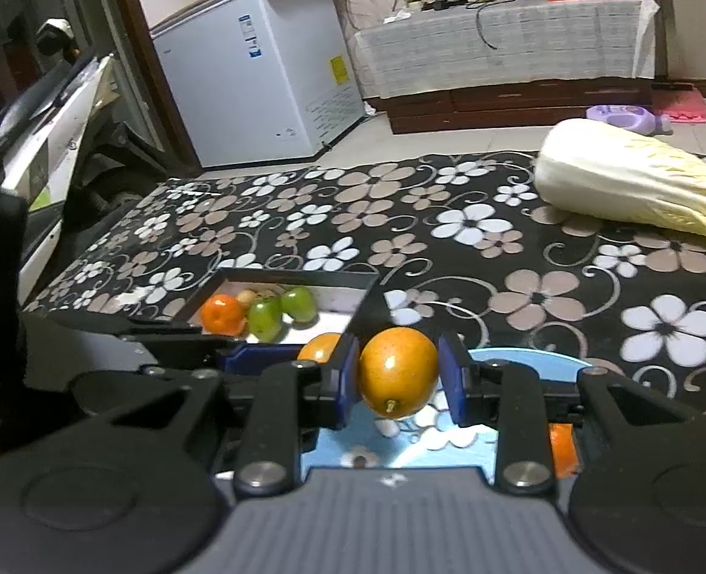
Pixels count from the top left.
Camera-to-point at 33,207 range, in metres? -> 0.991
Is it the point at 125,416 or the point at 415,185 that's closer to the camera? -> point at 125,416
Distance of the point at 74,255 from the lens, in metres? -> 1.126
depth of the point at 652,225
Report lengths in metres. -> 0.328
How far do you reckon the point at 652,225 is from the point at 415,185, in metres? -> 0.277
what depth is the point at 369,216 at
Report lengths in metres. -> 0.494
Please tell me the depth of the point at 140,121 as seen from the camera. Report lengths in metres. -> 2.132
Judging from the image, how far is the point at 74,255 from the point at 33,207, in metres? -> 0.192
